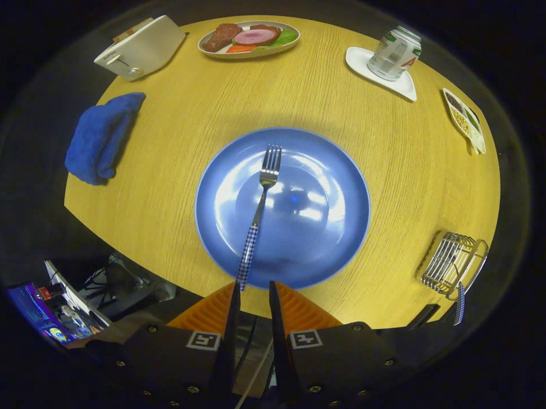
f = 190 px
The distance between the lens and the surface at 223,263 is 8 inches.
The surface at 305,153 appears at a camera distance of 8 inches.
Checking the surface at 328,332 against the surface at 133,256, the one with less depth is the surface at 328,332.
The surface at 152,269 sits 10 inches from the camera.
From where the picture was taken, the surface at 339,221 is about 9 inches away.
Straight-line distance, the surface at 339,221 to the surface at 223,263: 6 inches.
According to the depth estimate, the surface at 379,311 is 9 inches from the camera.
